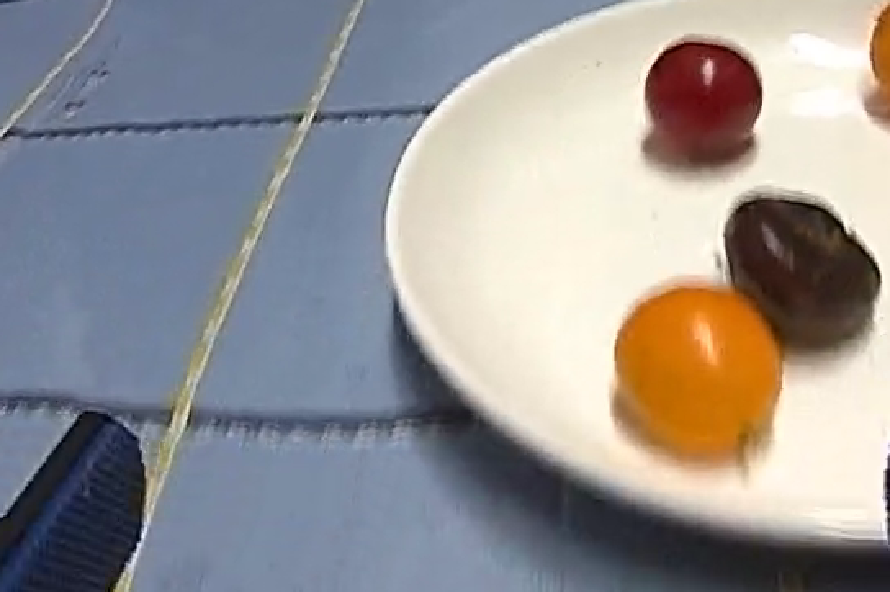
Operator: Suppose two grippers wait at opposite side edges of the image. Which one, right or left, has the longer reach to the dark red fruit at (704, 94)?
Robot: left
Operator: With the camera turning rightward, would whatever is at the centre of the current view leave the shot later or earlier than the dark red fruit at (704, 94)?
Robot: earlier
